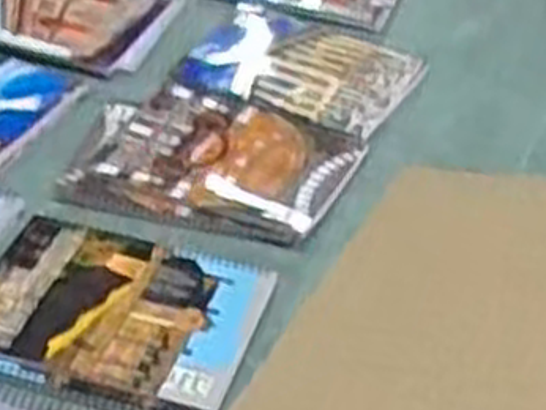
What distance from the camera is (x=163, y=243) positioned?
955 mm

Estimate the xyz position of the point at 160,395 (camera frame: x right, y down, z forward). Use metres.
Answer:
(-0.077, 0.129, 0.818)

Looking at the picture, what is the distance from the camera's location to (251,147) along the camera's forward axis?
1068 mm

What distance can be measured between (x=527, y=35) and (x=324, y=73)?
0.266 meters

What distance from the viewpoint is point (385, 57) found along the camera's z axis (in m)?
1.213

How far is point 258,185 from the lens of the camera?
102.1 centimetres

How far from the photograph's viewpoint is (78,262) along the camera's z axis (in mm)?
926

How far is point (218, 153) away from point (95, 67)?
190 mm

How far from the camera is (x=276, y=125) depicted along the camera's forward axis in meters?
1.096

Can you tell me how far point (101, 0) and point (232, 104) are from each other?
25.0 centimetres

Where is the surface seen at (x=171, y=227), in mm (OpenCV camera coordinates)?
(-82, 18, 970)

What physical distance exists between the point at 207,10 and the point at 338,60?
0.554ft

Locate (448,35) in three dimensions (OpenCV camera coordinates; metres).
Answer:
(0.189, -0.183, 1.288)

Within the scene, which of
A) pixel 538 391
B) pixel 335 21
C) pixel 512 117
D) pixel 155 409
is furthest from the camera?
pixel 335 21

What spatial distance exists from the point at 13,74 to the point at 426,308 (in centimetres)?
74.7

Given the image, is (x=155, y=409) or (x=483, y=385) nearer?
(x=483, y=385)

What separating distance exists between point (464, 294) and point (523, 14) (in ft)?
2.955

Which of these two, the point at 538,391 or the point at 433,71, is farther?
the point at 433,71

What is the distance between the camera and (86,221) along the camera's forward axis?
0.971 m

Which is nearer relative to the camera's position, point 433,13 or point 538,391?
point 538,391

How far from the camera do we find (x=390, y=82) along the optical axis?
3.868 feet

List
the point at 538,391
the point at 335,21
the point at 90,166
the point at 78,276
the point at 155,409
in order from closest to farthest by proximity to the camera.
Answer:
the point at 538,391 → the point at 155,409 → the point at 78,276 → the point at 90,166 → the point at 335,21

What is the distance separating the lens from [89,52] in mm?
1192
